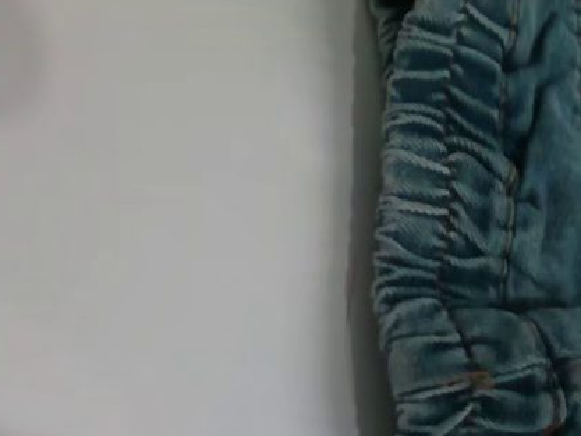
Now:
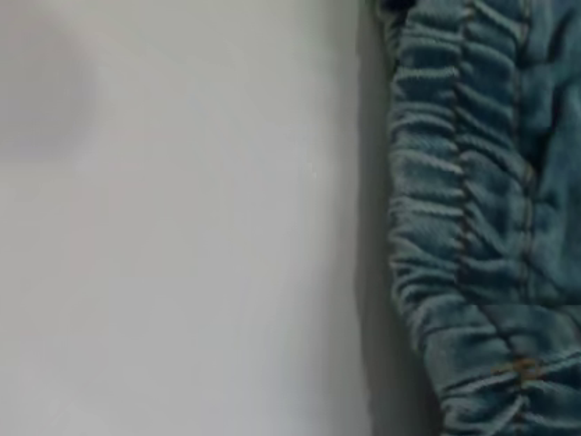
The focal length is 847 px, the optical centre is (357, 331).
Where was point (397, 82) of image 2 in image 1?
[392, 83]
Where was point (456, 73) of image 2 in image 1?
[447, 75]
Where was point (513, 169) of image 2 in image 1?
[497, 169]
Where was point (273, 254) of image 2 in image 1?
[272, 247]
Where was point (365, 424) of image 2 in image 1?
[355, 409]
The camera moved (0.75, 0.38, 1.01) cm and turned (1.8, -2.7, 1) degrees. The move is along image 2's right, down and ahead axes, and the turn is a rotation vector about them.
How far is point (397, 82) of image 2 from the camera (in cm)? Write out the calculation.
Match in image 1: (392, 83)
Lens distortion: small
Without the rotation = (392, 83) rotated by (-1.8, 2.7, -1) degrees = (428, 110)
Disparity in x = 428 − 397 = 31 px
Pixels from centre = 428 − 357 = 71 px
Depth = (focal length × move right − pixels from centre × move ahead) / disparity = (847 × 0.75 − 71 × 1.01) / 31 = (635.25 − 71.71) / 31 = 563.54 / 31 = 18.2 cm
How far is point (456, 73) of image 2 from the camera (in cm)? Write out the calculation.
Match in image 1: (447, 75)
Lens distortion: small
Without the rotation = (447, 75) rotated by (-1.8, 2.7, -1) degrees = (482, 100)
Disparity in y = 100 − 73 = 27 px
Pixels from centre = 100 − 331 = -231 px
Depth = (focal length × move down − pixels from centre × move ahead) / disparity = (847 × 0.38 − (-231) × 1.01) / 27 = (321.86 − (-233.31)) / 27 = 555.17 / 27 = 20.6 cm
